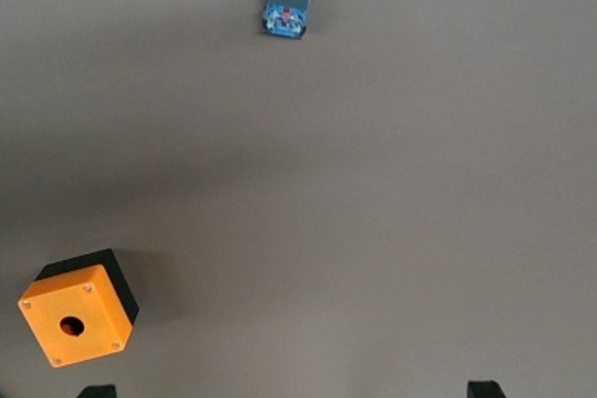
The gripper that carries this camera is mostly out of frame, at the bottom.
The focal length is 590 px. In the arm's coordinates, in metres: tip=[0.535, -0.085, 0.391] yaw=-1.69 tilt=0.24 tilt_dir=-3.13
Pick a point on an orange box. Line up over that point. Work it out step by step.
Orange box: pixel (78, 308)
Where the gripper would land: (300, 88)
Offset right in the picture ≈ -0.206 m
Offset up in the picture ≈ -0.184 m
Picture right, in the arm's axes = (cos(yaw), sin(yaw)) = (cos(-1.69), sin(-1.69)) = (-0.119, -0.993)
Picture up, in the arm's axes = (-sin(yaw), cos(yaw)) = (0.993, -0.119)
Move = offset right × picture right + offset up × picture up = -0.206 × (-0.119, -0.993) + (-0.184) × (0.993, -0.119) = (-0.158, 0.226) m
New position = tip + move = (0.535, -0.085) + (-0.158, 0.226) = (0.377, 0.141) m
Length of the move = √((-0.158)² + 0.226²) = 0.276 m
Lined up to begin with (within 0.02 m)? 0.276 ≥ 0.02, so no
